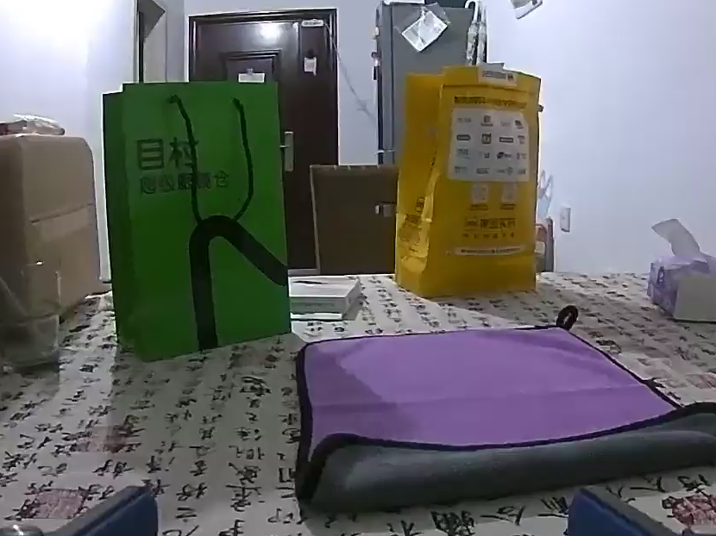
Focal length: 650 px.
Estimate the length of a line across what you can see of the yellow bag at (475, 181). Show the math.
Real size ~ 18.9 cm
Edge pixels: (399, 180), (536, 183)
Size in pixels = sqrt((536 - 399)**2 + (183 - 180)**2) = 137 px
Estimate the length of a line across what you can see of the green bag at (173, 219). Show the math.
Real size ~ 17.9 cm
Edge pixels: (107, 223), (283, 215)
Size in pixels = sqrt((283 - 107)**2 + (223 - 215)**2) = 176 px
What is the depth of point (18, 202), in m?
0.588
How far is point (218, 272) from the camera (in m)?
0.623
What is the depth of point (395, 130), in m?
3.339
